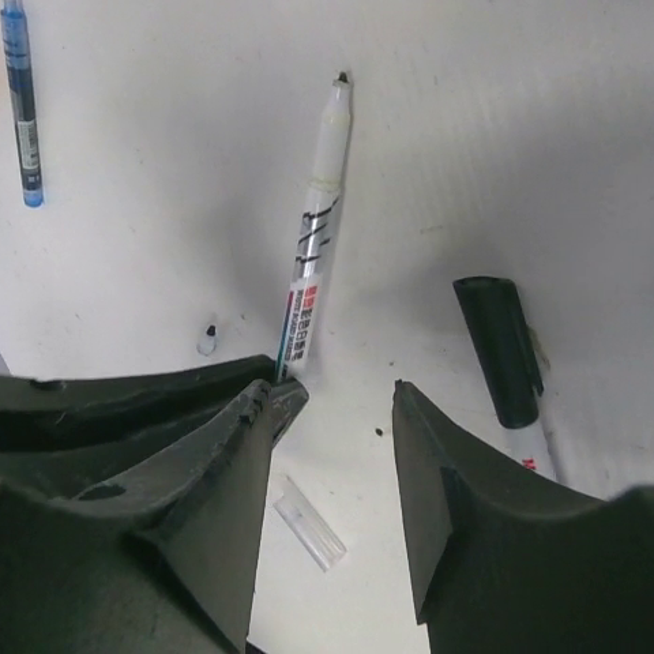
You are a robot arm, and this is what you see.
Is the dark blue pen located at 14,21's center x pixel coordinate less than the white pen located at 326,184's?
Yes
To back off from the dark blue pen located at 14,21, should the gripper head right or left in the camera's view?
Right
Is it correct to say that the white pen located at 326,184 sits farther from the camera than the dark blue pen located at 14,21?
No
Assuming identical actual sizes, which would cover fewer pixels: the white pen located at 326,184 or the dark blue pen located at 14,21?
The dark blue pen
